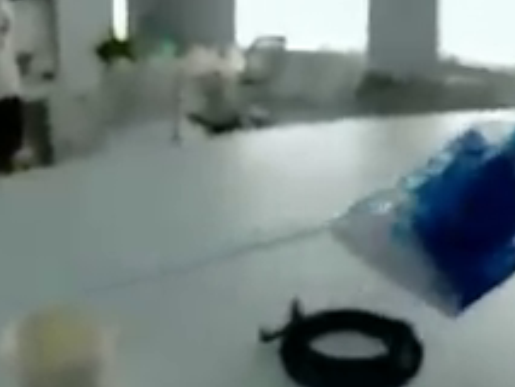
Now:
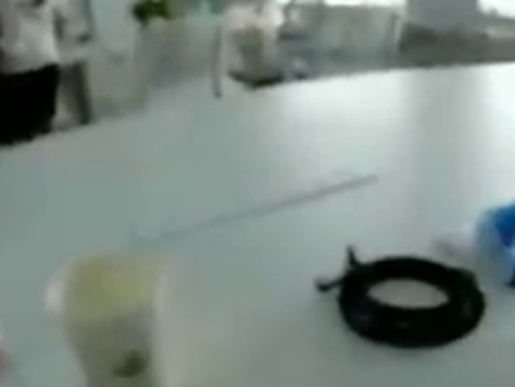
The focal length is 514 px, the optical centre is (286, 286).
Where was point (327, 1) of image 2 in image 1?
[288, 46]
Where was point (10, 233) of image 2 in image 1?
out of view
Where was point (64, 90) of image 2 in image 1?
[28, 126]
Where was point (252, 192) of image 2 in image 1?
[203, 242]
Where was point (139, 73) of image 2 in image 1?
[101, 113]
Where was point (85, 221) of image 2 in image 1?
[41, 265]
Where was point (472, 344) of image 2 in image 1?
out of view
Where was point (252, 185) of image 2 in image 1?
[203, 234]
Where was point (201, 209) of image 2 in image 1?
[153, 257]
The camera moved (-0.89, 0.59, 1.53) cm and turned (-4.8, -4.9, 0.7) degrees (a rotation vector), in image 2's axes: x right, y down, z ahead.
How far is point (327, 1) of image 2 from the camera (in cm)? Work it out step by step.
Same point in image 1: (288, 46)
Lens distortion: too large to triangulate
Depth by eye ~ 253.9 cm
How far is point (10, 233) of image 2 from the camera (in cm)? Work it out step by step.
Same point in image 1: out of view, so can't triangulate
Depth by eye ~ 53.7 cm
